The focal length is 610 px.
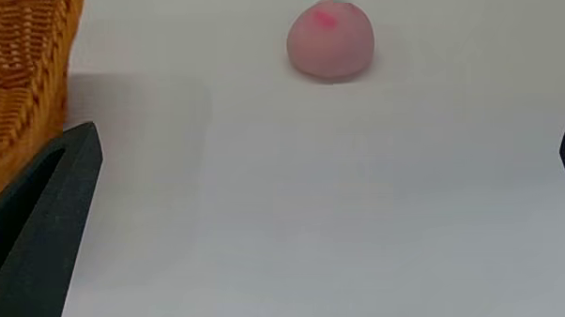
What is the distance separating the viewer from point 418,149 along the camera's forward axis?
0.40 meters

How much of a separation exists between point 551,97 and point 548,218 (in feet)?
0.37

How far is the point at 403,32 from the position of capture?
19.33 inches

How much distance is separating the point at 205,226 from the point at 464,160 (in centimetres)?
17.1

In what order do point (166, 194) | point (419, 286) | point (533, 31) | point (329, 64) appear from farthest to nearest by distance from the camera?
1. point (533, 31)
2. point (329, 64)
3. point (166, 194)
4. point (419, 286)

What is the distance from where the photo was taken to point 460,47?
475 millimetres

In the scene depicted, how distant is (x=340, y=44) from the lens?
0.43 metres

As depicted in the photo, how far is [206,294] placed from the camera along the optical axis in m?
0.33

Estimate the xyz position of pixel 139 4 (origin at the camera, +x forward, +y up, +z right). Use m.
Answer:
(0.534, 0.136, -0.126)

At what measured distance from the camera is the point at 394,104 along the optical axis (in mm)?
432

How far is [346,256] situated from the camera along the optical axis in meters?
0.35

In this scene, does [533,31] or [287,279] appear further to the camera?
[533,31]

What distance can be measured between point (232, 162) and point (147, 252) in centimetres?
8.4

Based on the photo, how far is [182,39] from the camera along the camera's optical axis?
0.49 m

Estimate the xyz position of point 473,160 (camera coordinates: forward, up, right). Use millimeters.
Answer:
(393, -2, 123)

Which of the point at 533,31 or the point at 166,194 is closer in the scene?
the point at 166,194

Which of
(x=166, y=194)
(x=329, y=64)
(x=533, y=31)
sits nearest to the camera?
(x=166, y=194)

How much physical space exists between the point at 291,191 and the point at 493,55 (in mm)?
203

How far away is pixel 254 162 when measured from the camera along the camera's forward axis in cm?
39.9

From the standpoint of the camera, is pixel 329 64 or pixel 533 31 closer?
pixel 329 64

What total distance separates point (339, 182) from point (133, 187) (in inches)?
5.19

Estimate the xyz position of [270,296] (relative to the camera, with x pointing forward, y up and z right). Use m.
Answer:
(0.331, -0.076, -0.007)

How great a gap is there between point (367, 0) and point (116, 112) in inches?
9.26
